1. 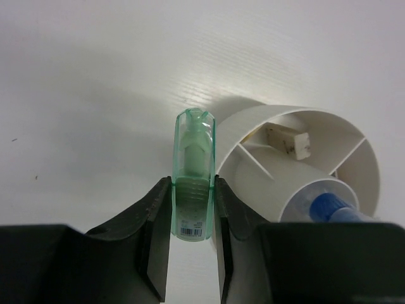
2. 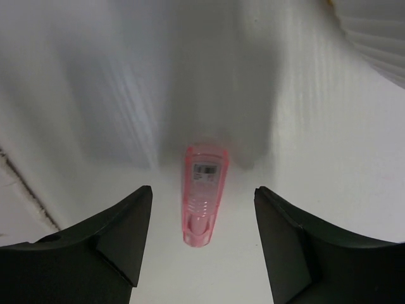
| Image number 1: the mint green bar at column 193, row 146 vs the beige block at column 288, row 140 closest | The mint green bar |
